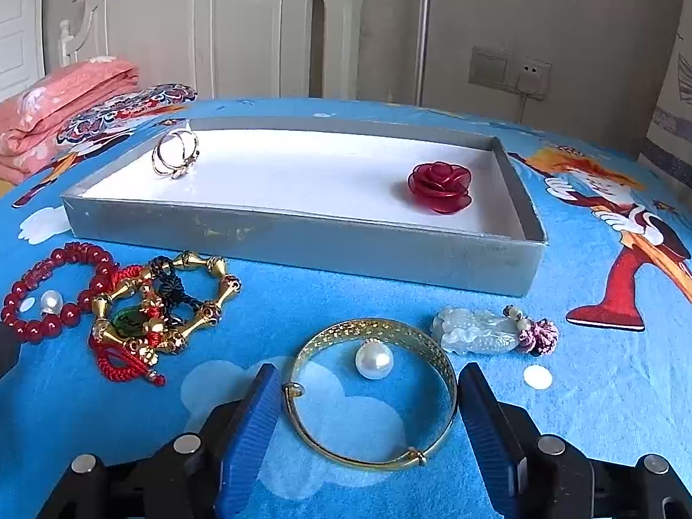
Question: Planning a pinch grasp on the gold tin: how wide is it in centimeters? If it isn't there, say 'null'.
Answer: null

Question: Where in the image do you see a pearl, and how far from the camera (in centimeters)? If it isn't there, say 'null'.
Answer: (374, 363), 13.0 centimeters

Question: Where in the image can you see the grey tray? If it isn't there, say 'null'.
Answer: (303, 239)

Question: Quick check: width of the red rose in centimeters? If it isn't there, say 'null'.
Answer: 3.9

